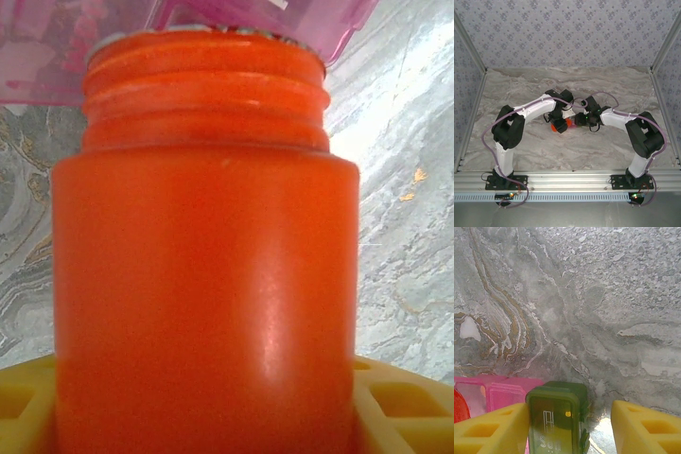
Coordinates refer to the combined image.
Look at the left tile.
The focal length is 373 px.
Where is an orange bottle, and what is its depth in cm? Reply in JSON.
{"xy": [205, 284], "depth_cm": 5.3}
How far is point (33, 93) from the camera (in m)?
0.102
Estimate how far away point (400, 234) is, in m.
0.130
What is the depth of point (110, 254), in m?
0.056
